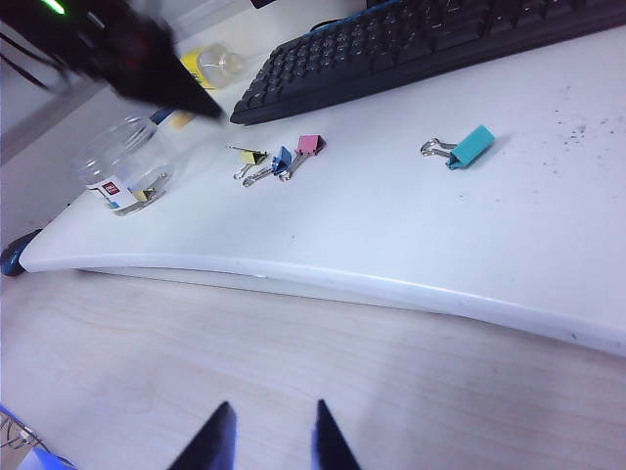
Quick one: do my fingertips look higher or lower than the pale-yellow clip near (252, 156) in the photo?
In the photo, the fingertips appear lower than the pale-yellow clip near (252, 156).
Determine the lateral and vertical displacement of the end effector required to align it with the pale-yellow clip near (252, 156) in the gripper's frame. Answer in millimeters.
It's 60 millimeters to the left and 75 millimeters down.
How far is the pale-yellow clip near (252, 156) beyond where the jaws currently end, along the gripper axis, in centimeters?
Estimated 33.0 centimeters.
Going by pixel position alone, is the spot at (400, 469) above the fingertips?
No.
